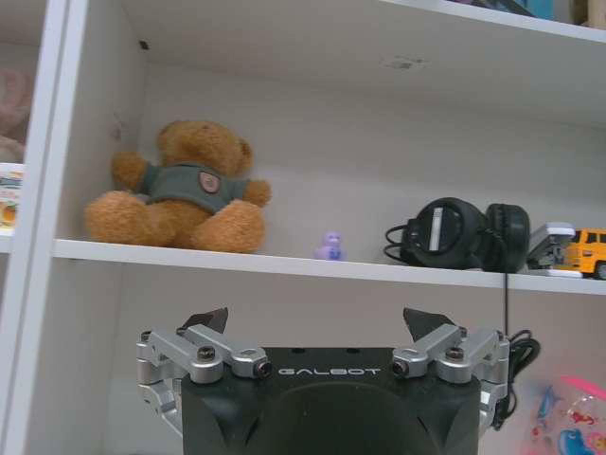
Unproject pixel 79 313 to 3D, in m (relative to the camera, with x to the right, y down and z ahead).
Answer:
(-0.266, 0.100, 0.446)

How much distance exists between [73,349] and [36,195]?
0.624ft

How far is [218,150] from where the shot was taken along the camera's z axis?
53.7cm

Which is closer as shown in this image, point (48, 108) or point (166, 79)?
point (48, 108)

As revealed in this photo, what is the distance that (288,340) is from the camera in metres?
0.63

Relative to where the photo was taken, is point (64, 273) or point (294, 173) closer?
point (64, 273)

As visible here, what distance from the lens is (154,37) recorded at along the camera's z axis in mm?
565

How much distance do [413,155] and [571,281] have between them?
339 millimetres

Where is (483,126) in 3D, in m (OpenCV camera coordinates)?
(0.366, -0.206, 0.729)

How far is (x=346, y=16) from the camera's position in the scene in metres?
0.49

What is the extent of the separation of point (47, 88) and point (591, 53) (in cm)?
70.5

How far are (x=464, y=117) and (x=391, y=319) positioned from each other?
1.376 ft

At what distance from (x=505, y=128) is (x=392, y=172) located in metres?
0.26

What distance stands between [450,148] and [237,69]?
16.68 inches

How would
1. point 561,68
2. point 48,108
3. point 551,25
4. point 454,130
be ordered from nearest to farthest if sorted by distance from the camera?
point 48,108
point 551,25
point 561,68
point 454,130

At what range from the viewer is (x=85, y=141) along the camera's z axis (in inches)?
16.68

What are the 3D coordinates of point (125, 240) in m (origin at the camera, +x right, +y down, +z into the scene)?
(-0.185, 0.011, 0.396)

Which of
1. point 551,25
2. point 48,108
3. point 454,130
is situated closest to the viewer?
point 48,108

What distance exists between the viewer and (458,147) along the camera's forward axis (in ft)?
2.35

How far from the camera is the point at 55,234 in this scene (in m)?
0.37

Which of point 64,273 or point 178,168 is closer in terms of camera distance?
point 64,273

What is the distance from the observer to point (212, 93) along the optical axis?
2.132ft

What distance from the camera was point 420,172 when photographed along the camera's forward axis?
70.0cm
